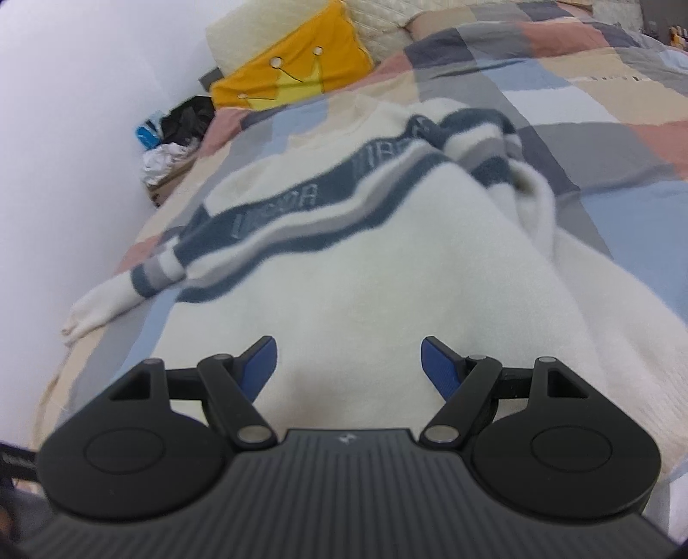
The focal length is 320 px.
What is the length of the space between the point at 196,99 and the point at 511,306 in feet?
5.04

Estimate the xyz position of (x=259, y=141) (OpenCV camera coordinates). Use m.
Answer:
(-0.246, -0.339, 0.792)

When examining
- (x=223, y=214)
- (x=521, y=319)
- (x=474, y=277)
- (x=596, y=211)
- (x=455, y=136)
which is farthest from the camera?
(x=223, y=214)

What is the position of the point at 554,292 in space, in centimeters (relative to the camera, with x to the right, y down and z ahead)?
(9.8, 1.3, 13.0)

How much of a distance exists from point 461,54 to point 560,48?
0.27 metres

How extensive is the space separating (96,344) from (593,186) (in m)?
0.77

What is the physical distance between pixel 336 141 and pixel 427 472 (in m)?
0.52

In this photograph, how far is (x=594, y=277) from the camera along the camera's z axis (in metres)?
0.19

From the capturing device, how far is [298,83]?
0.93 metres

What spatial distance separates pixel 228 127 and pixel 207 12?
71.8cm

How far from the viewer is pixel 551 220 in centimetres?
20.9

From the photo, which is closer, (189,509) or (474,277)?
(189,509)

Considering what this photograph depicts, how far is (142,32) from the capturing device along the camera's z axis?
1018 millimetres

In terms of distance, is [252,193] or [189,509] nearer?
[189,509]

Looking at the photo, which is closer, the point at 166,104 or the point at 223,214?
the point at 223,214

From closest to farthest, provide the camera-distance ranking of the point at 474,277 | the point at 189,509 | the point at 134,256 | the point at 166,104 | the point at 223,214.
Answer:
1. the point at 189,509
2. the point at 474,277
3. the point at 223,214
4. the point at 134,256
5. the point at 166,104

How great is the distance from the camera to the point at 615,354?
0.468ft

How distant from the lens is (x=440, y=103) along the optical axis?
428 mm

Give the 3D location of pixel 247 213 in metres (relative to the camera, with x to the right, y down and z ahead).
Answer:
(-0.152, -0.078, 0.452)

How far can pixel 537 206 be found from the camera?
0.731 feet

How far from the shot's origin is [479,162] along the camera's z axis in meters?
0.25

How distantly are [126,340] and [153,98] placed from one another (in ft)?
4.75

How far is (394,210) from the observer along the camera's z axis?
26.1cm
